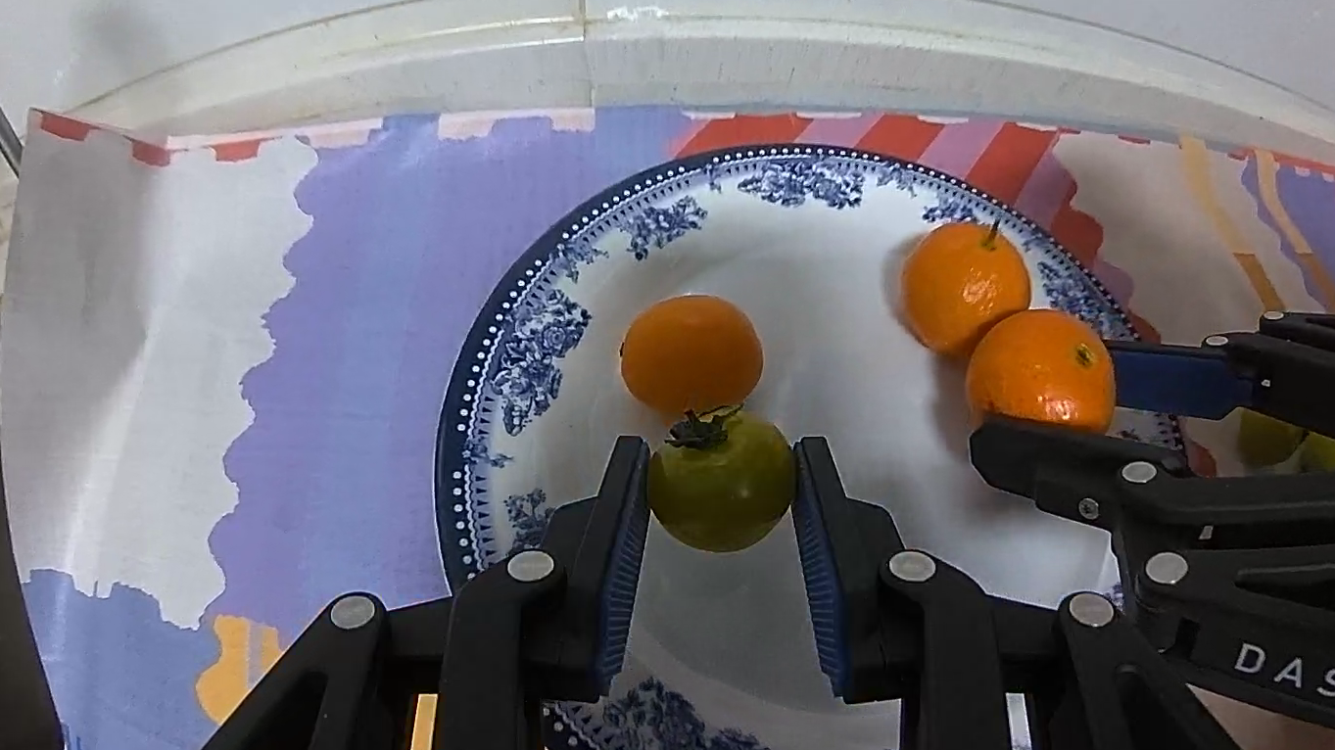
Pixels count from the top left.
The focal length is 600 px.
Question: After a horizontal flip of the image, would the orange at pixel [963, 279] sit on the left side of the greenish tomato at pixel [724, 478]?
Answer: yes

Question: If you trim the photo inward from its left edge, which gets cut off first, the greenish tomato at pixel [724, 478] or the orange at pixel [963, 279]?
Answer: the greenish tomato

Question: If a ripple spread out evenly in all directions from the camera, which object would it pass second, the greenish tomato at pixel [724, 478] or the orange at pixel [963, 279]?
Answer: the orange

